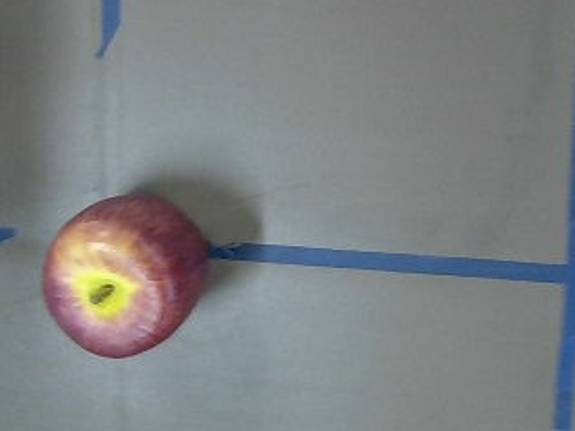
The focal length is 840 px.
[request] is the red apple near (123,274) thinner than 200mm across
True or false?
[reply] true
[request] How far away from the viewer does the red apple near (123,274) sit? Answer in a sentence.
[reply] Measured from the camera, the red apple near (123,274) is 394mm away.
